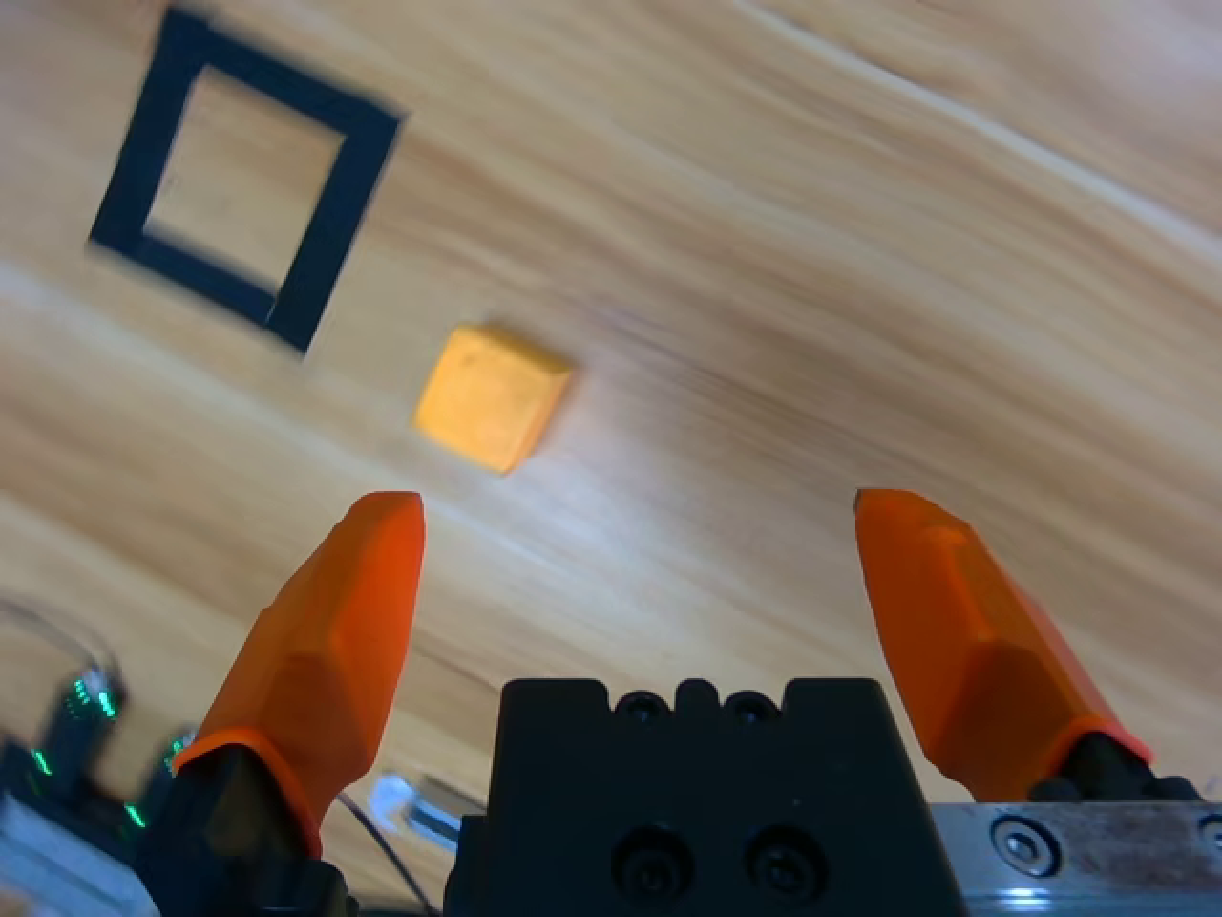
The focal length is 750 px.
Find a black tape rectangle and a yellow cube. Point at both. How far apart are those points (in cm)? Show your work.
Black tape rectangle: at (138, 130), depth ≈ 29.4 cm
Yellow cube: at (493, 398), depth ≈ 26.5 cm
Difference in the image plane ≈ 18.3 cm
Depth difference = 29.4 - 26.5 = 2.9 cm
Total distance = sqrt(difference in the image plane^2 + depth difference^2) = sqrt(18.3^2 + 2.9^2) = 18.5 cm
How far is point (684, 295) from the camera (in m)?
0.281
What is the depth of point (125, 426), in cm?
31.7
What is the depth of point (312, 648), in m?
0.098
